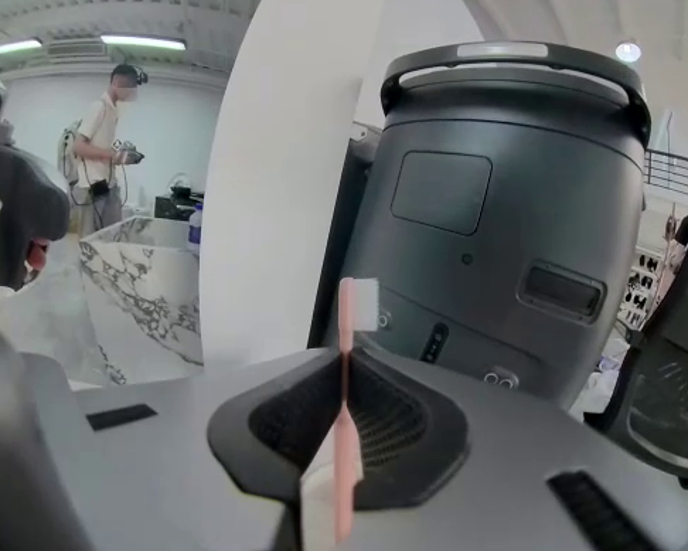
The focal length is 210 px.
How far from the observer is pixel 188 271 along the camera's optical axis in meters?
0.594

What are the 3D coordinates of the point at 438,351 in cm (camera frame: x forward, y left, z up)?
(34.0, -15.6, -13.2)

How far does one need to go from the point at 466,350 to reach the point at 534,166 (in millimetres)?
291

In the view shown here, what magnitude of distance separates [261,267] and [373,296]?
0.328m

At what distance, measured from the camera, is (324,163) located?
0.362m

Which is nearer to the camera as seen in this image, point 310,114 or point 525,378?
point 525,378

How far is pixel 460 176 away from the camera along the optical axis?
0.905ft

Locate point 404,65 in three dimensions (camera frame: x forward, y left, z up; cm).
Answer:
(24.7, -9.9, 34.5)

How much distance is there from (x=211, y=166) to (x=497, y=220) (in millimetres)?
438

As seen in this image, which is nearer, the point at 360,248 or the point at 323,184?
the point at 323,184

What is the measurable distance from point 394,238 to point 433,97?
0.880 ft

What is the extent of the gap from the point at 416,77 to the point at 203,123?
402.2 centimetres

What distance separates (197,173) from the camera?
2951 mm

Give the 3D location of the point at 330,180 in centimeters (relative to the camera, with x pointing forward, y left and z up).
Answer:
(38.3, 2.7, 18.1)

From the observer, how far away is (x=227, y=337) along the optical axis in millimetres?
412

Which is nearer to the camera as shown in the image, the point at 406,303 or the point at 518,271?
the point at 518,271

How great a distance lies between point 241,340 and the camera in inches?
16.92

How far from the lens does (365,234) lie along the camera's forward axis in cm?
42.7

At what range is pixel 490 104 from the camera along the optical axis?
0.718ft

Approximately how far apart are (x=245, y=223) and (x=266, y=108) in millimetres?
197

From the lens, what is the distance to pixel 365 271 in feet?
1.414
